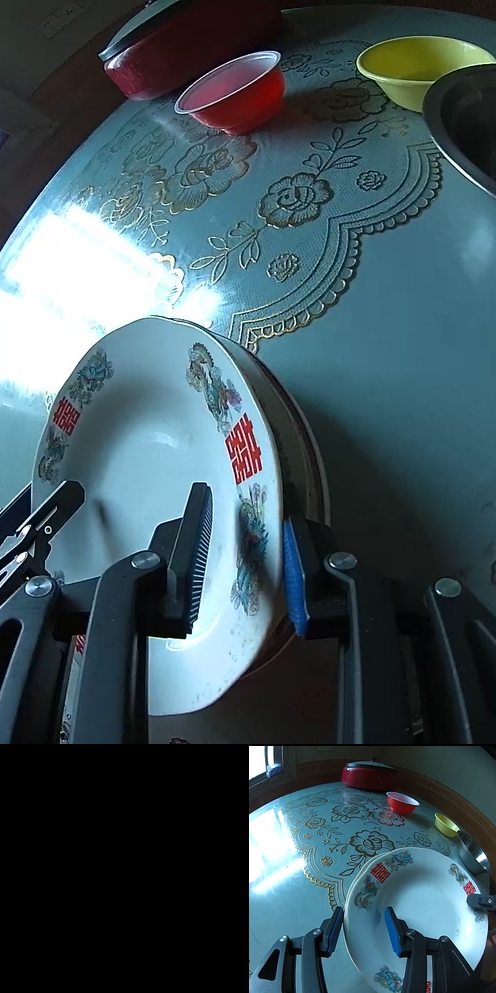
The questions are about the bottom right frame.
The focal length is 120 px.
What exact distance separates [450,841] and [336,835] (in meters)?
0.36

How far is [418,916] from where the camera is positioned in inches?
5.29

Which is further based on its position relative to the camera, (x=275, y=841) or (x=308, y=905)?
(x=275, y=841)

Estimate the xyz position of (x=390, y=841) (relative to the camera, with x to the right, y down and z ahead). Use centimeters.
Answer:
(4.0, -6.1, 25.3)

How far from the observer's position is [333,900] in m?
0.15

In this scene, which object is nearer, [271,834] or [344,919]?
[344,919]

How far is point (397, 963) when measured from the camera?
8.9cm

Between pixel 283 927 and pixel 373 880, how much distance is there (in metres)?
0.14

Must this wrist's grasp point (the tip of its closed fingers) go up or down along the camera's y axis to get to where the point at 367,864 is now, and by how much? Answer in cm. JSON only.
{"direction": "up", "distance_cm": 5.0}

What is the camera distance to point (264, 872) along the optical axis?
0.15 meters

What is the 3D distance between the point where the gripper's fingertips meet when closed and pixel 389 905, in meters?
0.03

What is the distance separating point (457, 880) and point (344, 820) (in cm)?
28.3

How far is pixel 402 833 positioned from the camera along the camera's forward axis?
11.23 inches

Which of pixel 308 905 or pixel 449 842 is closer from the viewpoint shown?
pixel 308 905

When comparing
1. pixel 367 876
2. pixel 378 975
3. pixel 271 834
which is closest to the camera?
pixel 378 975

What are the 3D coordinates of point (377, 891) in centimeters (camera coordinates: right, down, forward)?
(0.6, 2.5, 13.3)

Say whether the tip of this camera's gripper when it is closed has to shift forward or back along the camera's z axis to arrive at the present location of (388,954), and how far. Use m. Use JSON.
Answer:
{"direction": "back", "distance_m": 0.030}

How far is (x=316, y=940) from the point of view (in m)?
0.06

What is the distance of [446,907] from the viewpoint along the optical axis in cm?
14.2

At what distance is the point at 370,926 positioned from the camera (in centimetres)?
11.1

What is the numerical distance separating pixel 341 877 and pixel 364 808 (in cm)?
26.5

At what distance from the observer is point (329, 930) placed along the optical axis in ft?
0.24

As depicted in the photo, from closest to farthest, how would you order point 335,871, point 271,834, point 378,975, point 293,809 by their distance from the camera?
point 378,975 → point 335,871 → point 271,834 → point 293,809

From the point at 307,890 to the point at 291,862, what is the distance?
0.237ft

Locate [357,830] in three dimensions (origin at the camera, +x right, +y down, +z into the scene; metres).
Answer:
(-0.033, -0.091, 0.259)

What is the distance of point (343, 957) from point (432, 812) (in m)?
0.64

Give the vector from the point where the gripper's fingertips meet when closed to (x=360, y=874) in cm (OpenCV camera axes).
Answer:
(-0.5, -3.9, 0.4)
